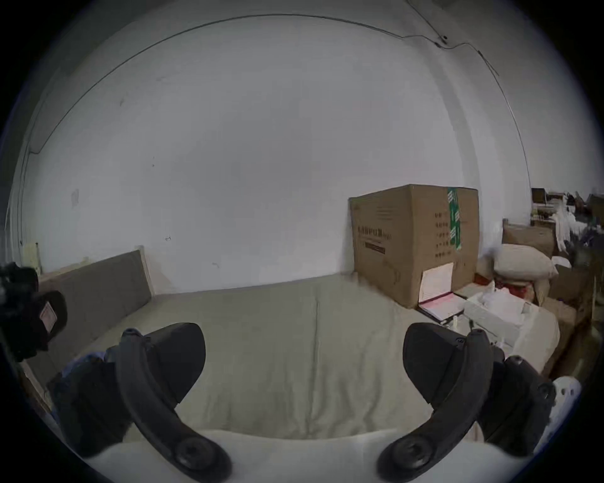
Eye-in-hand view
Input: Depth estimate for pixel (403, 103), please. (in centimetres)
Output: 107.4 centimetres
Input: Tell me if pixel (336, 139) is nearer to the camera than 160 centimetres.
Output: yes
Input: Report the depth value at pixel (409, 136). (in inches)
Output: 44.3 inches
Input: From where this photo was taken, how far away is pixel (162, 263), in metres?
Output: 1.009 metres
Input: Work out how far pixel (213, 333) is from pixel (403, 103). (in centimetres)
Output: 204.4 centimetres
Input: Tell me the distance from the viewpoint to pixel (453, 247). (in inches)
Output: 23.7 inches
